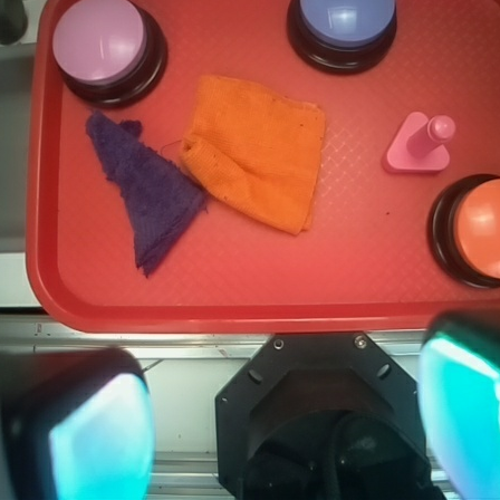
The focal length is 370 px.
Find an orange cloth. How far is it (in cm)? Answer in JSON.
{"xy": [255, 152], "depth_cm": 27.2}
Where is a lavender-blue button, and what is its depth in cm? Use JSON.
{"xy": [345, 7], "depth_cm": 26.3}
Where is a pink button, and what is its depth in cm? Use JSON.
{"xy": [104, 40], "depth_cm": 26.1}
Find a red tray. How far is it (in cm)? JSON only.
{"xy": [286, 282], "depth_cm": 28.7}
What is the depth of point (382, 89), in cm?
29.6
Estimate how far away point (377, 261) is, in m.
0.289
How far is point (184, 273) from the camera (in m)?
0.285
